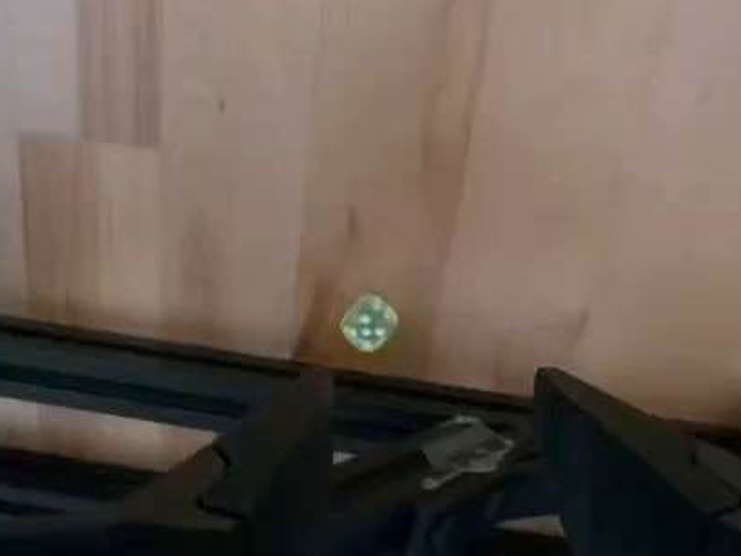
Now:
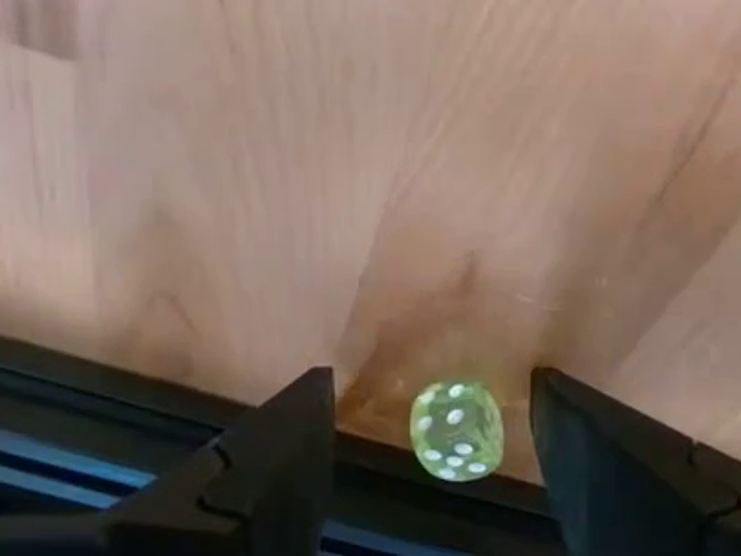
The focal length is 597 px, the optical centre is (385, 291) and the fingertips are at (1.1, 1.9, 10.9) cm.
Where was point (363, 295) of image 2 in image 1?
[302, 255]
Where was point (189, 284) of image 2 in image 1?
[211, 268]
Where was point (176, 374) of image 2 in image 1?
[206, 336]
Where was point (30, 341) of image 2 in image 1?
[119, 330]
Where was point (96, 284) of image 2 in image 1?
[160, 285]
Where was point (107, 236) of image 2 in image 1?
[168, 251]
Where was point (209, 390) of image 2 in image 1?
[223, 347]
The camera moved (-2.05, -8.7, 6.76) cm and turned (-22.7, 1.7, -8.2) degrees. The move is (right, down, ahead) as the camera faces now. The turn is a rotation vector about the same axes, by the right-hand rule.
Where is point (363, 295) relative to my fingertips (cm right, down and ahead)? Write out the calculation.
In image 1: (302, 255)
Lens distortion: small
Corrected for the turn = (302, 255) rotated by (22.7, -1.7, 8.2) degrees = (298, -17)
Parallax in y = -17 - 295 = -312 px
Pixels from centre = -17 - 291 = -308 px
Depth = (focal length * move down - pixels from centre * move ahead) / parallax = (597 * (-8.7) - (-308) * 6.76) / (-312) = (-5193.9 - (-2082.08)) / (-312) = -3111.82 / (-312) = 10.0 cm
Right of the camera = (x - centre x) * depth / focal length = (363 - 385) * 10.0 / 597 = -0.4 cm
Down from the camera = (y - centre y) * depth / focal length = (295 - 291) * 10.0 / 597 = 0.1 cm
From the fingertips = (right, down, depth) - fingertips = (-0.4, 0.1, 10.0) - (1.1, 1.9, 10.9) = (-1.5, -1.8, -0.9) cm
Is that point where the fingertips would close? no
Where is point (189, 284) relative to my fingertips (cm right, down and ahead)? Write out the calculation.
In image 1: (211, 268)
Lens distortion: small
Corrected for the turn = (211, 268) rotated by (22.7, -1.7, 8.2) degrees = (195, -18)
Parallax in y = -18 - 284 = -302 px
Pixels from centre = -18 - 291 = -309 px
Depth = (focal length * move down - pixels from centre * move ahead) / parallax = (597 * (-8.7) - (-309) * 6.76) / (-302) = (-5193.9 - (-2088.84)) / (-302) = -3105.06 / (-302) = 10.3 cm
Right of the camera = (x - centre x) * depth / focal length = (189 - 385) * 10.3 / 597 = -3.4 cm
Down from the camera = (y - centre y) * depth / focal length = (284 - 291) * 10.3 / 597 = -0.1 cm
From the fingertips = (right, down, depth) - fingertips = (-3.4, -0.1, 10.3) - (1.1, 1.9, 10.9) = (-4.5, -2.0, -0.6) cm
Is that point where the fingertips would close? no
